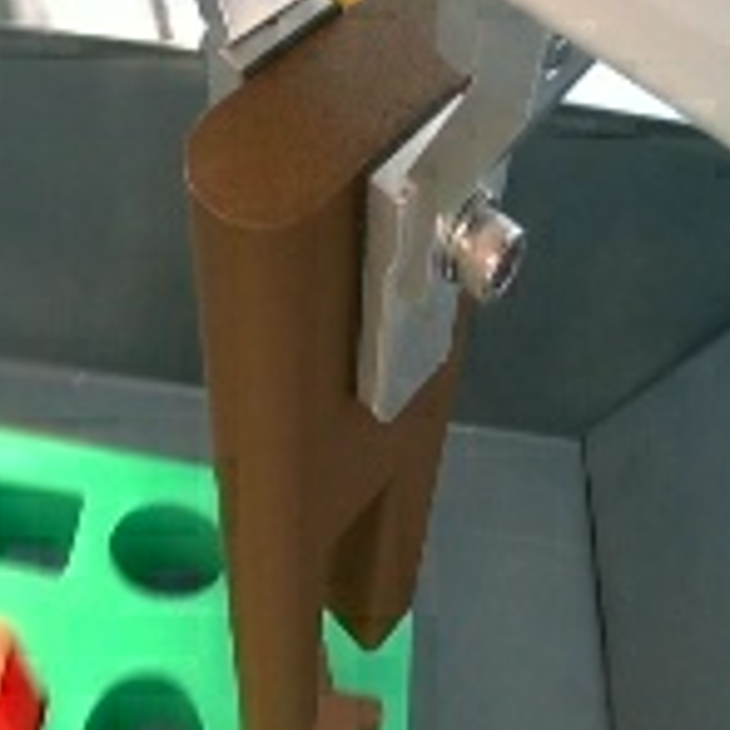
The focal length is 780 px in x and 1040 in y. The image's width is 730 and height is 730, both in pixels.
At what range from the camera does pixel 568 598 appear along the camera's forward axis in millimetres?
427

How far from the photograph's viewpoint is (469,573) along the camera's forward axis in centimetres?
42.6

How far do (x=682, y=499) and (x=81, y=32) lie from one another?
13.70 inches

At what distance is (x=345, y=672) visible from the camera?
33.7 cm

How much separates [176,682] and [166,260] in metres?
0.180

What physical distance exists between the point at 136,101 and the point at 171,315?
96mm

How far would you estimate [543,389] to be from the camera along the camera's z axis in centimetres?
46.3

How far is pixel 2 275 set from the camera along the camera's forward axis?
1.403 ft

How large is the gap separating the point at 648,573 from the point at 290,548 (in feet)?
0.977

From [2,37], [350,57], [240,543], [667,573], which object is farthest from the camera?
[667,573]

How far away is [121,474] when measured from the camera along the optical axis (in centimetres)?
37.2

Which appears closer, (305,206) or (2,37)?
(305,206)

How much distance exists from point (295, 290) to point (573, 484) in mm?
369

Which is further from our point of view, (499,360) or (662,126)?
(499,360)

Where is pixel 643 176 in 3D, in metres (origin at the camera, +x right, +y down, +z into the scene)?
(0.135, -0.068, 0.396)

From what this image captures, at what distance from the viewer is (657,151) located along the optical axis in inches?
15.32

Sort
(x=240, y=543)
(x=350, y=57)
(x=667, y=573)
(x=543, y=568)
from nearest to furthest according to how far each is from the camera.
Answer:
(x=350, y=57) → (x=240, y=543) → (x=667, y=573) → (x=543, y=568)

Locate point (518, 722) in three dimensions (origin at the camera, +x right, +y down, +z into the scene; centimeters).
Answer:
(7.8, 13.6, 38.8)

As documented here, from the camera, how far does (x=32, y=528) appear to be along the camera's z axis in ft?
1.258

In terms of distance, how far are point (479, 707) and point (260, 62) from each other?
311 mm

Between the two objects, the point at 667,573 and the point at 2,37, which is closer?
the point at 2,37

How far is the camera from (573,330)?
442 millimetres

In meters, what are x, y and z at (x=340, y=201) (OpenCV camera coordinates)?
(-0.004, -0.019, 0.123)
